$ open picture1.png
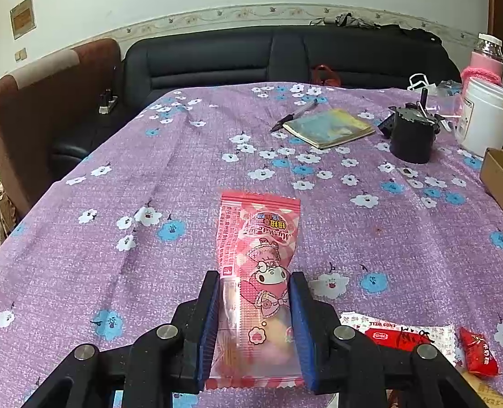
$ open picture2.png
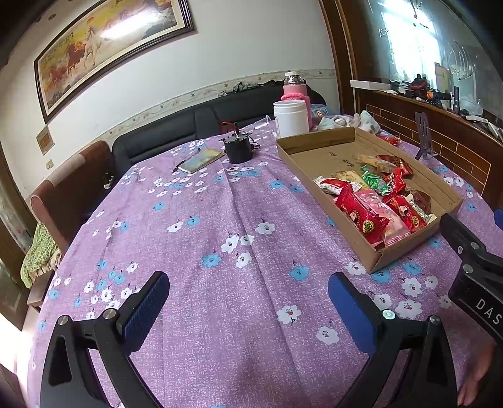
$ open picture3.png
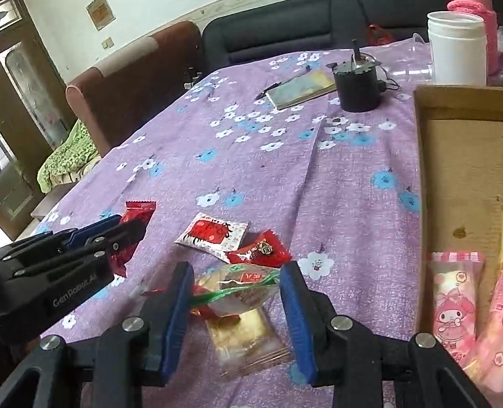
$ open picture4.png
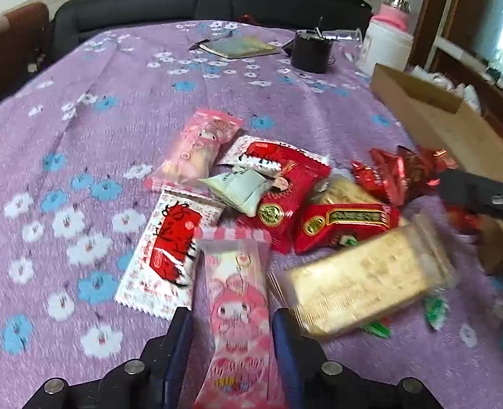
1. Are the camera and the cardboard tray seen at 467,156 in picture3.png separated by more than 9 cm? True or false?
true
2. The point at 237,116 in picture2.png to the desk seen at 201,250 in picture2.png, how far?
My estimate is 135.9 cm.
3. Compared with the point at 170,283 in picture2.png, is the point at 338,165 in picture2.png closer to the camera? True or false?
false
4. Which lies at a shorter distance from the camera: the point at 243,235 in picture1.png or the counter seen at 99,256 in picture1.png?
Should be the point at 243,235 in picture1.png.
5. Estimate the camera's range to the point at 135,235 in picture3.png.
I'd say 20.7 cm.
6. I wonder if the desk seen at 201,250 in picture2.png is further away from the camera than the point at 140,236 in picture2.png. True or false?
false
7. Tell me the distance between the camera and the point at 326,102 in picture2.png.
Roughly 152.1 cm from the viewpoint.
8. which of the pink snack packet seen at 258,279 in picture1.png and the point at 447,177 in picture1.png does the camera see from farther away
The point at 447,177 in picture1.png is more distant.
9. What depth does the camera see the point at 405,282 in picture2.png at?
14.0 cm from the camera.
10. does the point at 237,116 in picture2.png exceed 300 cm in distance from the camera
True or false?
false
